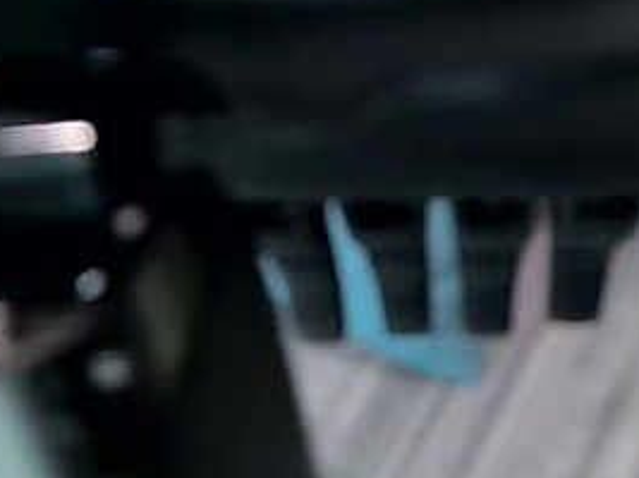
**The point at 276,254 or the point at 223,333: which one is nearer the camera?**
point at 223,333

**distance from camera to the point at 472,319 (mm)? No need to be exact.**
125

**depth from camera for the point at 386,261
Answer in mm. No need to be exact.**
112

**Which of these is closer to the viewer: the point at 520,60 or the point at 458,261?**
point at 520,60

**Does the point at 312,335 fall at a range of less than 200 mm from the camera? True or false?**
true

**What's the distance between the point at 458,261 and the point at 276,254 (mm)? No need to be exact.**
28

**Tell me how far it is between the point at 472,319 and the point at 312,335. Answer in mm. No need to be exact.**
28

